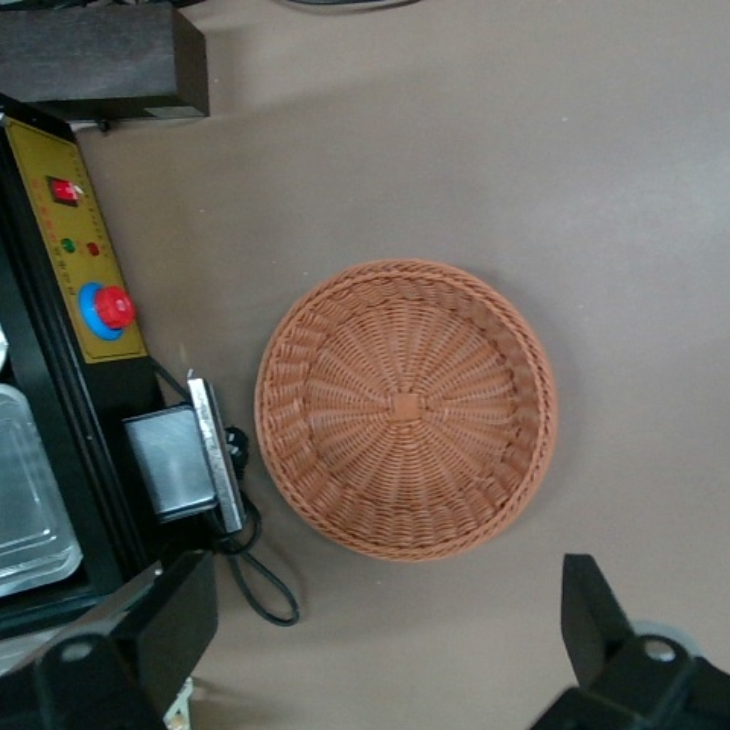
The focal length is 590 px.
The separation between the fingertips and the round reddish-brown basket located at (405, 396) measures 0.435m.
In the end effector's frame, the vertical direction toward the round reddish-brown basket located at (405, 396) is down.
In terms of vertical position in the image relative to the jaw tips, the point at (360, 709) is further down.
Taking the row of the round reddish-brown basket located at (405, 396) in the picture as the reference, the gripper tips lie below it.
